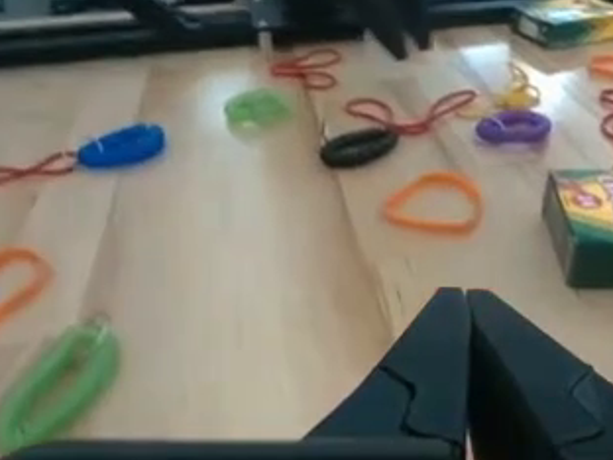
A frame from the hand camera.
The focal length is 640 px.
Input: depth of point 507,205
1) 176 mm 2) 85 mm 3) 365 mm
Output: 3
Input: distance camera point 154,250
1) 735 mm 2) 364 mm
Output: 2
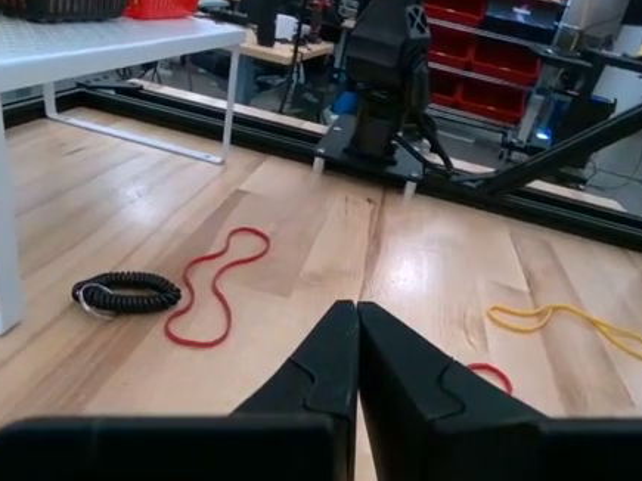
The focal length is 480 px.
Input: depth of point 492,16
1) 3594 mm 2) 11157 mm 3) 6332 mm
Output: 1
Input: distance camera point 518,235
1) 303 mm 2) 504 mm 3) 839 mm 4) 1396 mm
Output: 2
